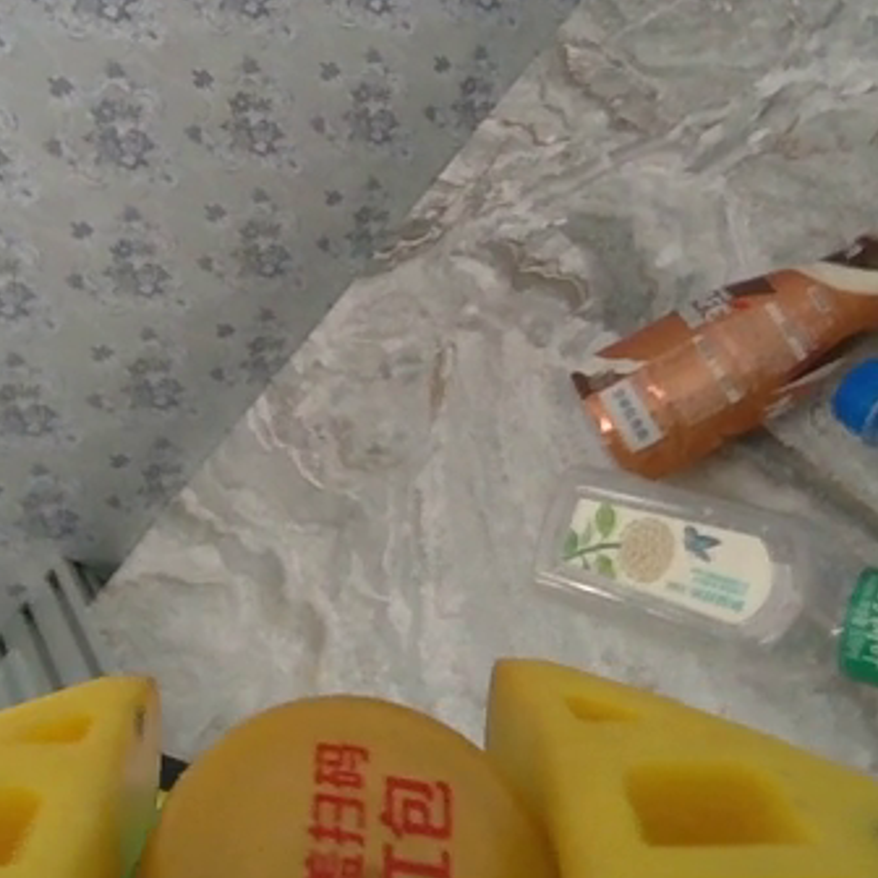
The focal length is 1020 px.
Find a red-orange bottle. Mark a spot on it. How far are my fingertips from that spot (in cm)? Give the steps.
Where the fingertips would meet: pixel (323, 719), depth ≈ 9.3 cm
Red-orange bottle: pixel (706, 372), depth ≈ 40.7 cm
Forward = object depth - fingertip depth = 40.7 - 9.3 = 31.4 cm
Right of the fingertips ≈ 15.7 cm
Down from the fingertips ≈ -2.0 cm
Straight-line distance = √(forward² + right² + down²) = √(31.4² + 15.7² + (-2.0)²) = 35.2 cm
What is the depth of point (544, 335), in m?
0.538
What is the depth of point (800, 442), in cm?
42.4
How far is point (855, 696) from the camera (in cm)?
36.8
